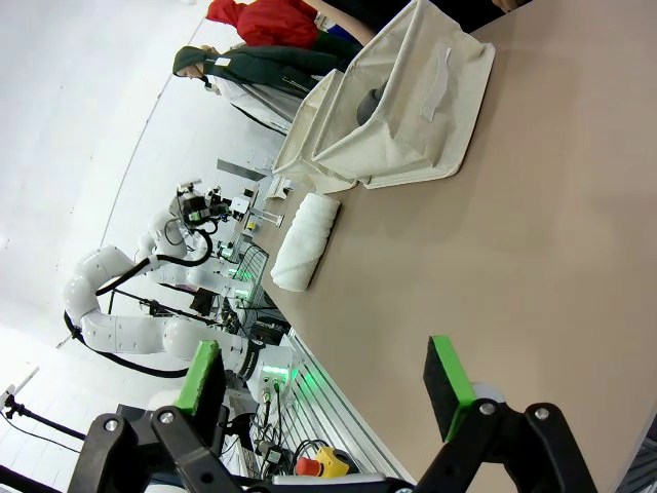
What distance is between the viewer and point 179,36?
415.6 centimetres

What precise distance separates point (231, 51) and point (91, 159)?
10.421 ft

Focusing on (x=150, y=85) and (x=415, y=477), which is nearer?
(x=415, y=477)

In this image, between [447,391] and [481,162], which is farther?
[481,162]

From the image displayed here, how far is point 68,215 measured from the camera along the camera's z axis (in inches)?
148.85

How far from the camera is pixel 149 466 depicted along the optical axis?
0.09 metres

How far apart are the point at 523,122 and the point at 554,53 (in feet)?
0.32

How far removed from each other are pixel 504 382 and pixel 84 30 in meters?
5.76

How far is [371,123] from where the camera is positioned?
0.40 metres

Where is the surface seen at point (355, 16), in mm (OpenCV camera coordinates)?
(59, -535, 719)

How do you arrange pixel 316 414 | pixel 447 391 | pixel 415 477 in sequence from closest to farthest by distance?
pixel 447 391 < pixel 415 477 < pixel 316 414

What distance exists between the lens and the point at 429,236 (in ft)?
1.47

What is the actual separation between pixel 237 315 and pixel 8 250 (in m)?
3.73

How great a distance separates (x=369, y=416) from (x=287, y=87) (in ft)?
5.75

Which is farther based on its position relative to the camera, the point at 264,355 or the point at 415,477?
the point at 264,355

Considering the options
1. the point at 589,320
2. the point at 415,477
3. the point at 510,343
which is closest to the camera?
the point at 589,320

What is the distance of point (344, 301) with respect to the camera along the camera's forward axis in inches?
23.65

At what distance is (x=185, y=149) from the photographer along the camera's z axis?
168.31 inches

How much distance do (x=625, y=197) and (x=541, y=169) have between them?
0.10m

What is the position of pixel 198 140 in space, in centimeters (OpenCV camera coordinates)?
(-164.2, -142.9, 432.2)

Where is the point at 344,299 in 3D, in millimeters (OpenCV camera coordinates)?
(25, 74, 605)

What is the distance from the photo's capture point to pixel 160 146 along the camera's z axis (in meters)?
4.16

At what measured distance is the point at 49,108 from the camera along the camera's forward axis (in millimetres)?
3547
